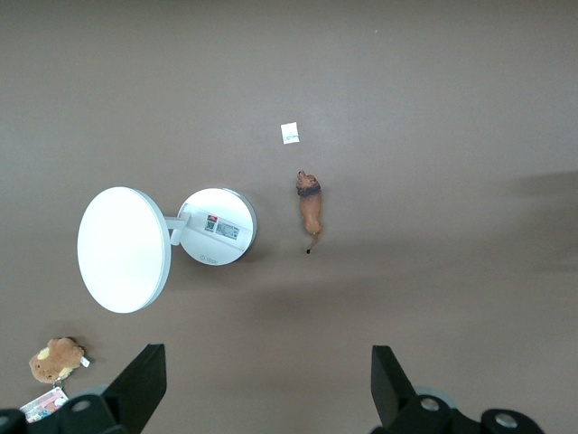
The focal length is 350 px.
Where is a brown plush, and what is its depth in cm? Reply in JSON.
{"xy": [57, 361], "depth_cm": 56.8}
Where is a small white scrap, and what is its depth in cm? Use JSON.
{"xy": [290, 131], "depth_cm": 53.6}
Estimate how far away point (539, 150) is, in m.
0.522
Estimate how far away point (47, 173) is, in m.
0.563
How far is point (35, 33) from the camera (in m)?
0.537
